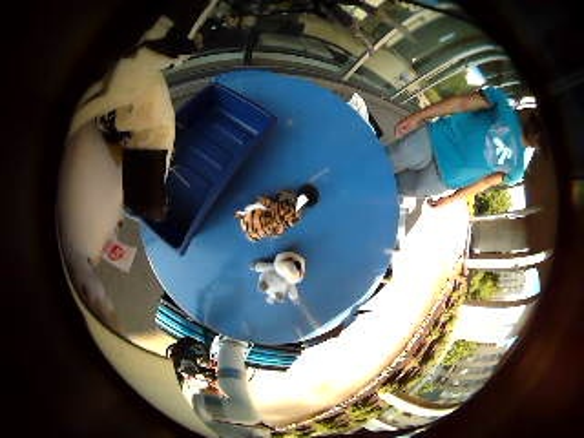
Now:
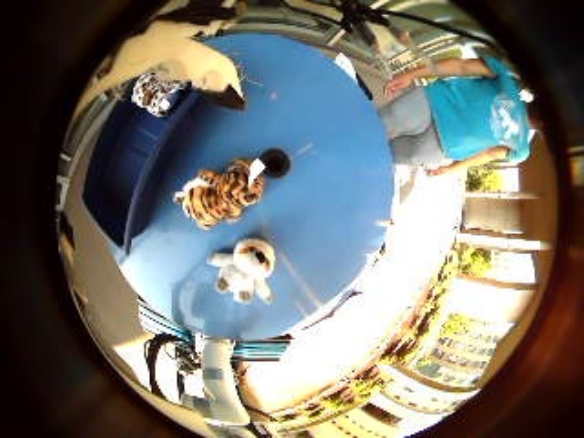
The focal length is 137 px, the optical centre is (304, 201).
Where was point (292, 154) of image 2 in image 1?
[321, 188]
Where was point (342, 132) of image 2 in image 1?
[358, 171]
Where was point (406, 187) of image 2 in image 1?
[412, 214]
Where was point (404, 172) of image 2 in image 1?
[410, 202]
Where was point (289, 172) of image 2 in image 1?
[318, 202]
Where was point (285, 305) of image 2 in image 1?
[307, 310]
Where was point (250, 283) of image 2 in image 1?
[284, 287]
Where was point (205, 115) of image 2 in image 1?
[256, 151]
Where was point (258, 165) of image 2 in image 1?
[302, 198]
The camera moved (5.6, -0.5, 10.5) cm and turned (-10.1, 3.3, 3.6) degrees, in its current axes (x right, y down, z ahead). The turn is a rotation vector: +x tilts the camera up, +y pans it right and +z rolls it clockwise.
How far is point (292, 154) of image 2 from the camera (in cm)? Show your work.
Match in image 1: (321, 188)
Lens distortion: small
Corrected for the turn = (321, 188) rotated by (10.1, -3.3, -3.6) degrees = (312, 162)
Parallax in x = 312 - 292 = 20 px
Pixels from centre = 312 - 304 = 8 px
Depth = (focal length * move right - pixels from centre * move ahead) / parallax = (137 * 5.6 - 8 * 10.5) / 20 = (767.2 - 84) / 20 = 683.2 / 20 = 34.2 cm
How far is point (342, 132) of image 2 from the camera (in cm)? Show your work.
Match in image 1: (358, 171)
Lens distortion: too large to triangulate
Depth ~ 41.1 cm
